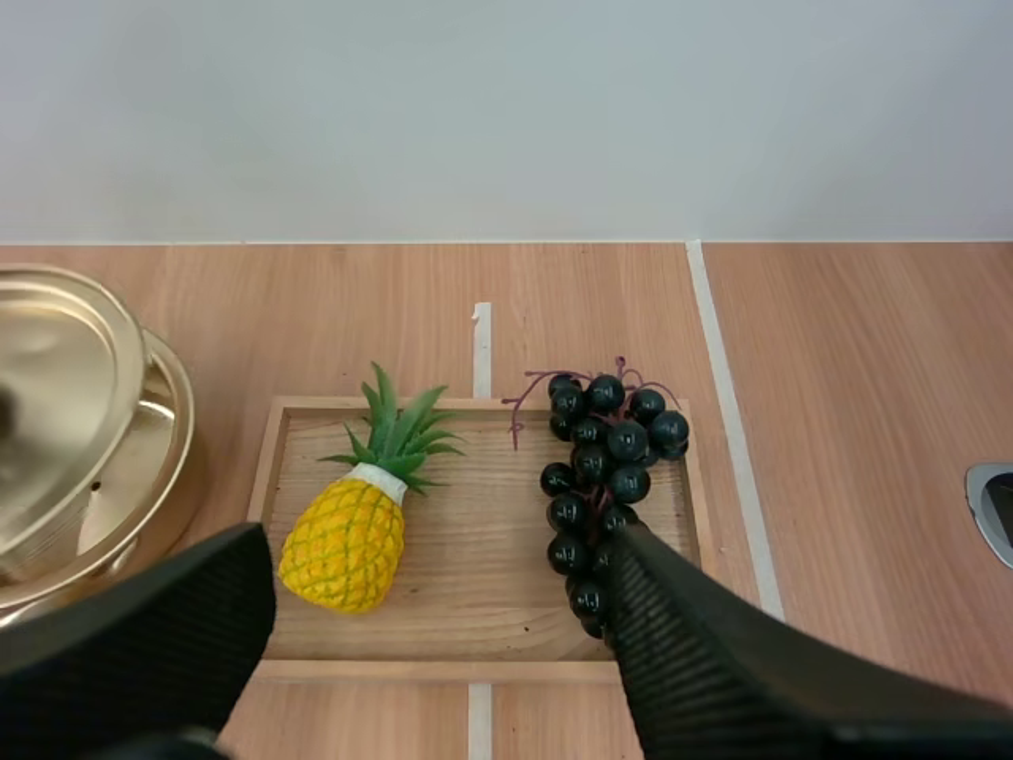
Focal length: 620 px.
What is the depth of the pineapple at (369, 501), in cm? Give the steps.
True span: about 12.2 cm
Edges: (319, 604), (424, 392)
Span in pixels = sqrt((424 - 319)^2 + (604 - 392)^2) = 237 px
Depth = focal length * true span / span in pixels = 620 * 12.2 / 237 = 31.9 cm
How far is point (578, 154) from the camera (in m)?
0.41
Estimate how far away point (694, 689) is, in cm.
7.6
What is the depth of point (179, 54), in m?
0.34
